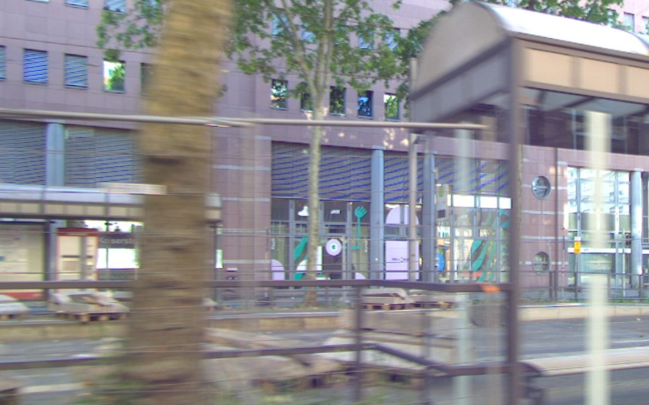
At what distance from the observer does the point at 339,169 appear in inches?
1177

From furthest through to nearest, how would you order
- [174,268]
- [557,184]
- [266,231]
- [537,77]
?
[557,184] > [266,231] > [537,77] > [174,268]

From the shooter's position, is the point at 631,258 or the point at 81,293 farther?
the point at 631,258

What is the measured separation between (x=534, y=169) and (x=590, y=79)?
30.6 metres

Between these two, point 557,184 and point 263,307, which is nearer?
point 263,307

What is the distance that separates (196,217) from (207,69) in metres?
0.89

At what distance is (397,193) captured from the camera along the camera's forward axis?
30.6 m

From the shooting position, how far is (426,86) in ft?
16.4

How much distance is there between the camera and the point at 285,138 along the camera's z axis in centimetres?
2920

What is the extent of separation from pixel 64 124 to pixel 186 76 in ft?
81.8

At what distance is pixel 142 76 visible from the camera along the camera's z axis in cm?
373

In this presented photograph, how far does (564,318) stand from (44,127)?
70.1 feet

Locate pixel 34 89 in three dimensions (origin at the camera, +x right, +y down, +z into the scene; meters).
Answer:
(-11.18, -4.18, 26.30)

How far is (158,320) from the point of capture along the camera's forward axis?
11.3ft

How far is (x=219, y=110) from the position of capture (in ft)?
11.5

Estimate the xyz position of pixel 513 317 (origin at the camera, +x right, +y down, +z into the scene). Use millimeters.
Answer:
(1211, 705, 3809)

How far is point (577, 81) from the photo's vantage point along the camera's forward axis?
3978 millimetres

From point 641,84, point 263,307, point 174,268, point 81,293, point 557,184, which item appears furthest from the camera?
point 557,184

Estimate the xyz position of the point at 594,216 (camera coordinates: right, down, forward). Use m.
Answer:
(1.84, 0.08, 4.00)

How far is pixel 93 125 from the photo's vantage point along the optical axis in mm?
27004

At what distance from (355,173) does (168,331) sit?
26807 mm

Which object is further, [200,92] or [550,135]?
[550,135]

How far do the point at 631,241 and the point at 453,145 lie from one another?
1370 inches
